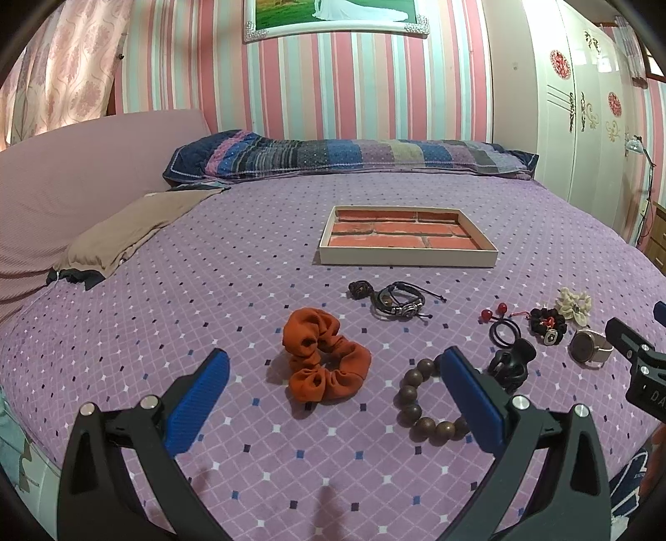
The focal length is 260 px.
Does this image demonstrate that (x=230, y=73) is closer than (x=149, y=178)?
No

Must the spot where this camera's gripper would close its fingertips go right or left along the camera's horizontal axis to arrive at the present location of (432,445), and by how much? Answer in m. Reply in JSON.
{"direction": "right", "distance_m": 0.091}

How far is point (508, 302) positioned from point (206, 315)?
450 millimetres

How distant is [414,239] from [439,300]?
207 millimetres

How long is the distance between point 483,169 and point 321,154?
35.53 inches

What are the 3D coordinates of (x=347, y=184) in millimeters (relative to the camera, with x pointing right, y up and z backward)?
(59, 355, -989)

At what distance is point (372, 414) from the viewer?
21.5 centimetres

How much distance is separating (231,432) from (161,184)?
139.9 cm

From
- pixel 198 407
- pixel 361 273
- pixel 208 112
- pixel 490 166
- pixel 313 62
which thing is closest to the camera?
pixel 198 407

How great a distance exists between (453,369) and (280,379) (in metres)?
0.20

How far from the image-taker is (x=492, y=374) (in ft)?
0.71

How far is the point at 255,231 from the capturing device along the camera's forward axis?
0.61 m

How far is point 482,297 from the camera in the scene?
34.1 centimetres

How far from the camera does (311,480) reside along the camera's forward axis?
0.16 metres

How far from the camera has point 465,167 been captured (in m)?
1.17

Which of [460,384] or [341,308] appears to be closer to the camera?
[460,384]

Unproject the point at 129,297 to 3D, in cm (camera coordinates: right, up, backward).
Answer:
(-38.9, -4.7, -37.5)

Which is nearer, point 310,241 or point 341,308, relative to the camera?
point 341,308

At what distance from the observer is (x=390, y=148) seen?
1.18 metres

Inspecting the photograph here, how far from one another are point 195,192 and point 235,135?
789mm

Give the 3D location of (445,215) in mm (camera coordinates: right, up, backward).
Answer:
(287, 147, -599)

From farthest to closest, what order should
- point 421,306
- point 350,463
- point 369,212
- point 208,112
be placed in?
point 208,112 → point 369,212 → point 421,306 → point 350,463

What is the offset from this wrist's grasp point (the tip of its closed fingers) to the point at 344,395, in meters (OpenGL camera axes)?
(0.011, -0.080, -0.091)

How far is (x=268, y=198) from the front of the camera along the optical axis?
0.85m

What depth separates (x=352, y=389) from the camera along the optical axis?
8.86 inches

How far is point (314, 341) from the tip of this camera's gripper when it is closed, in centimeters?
11.3

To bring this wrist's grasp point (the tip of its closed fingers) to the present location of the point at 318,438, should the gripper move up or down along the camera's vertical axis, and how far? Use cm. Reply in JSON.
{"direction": "down", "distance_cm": 11.5}
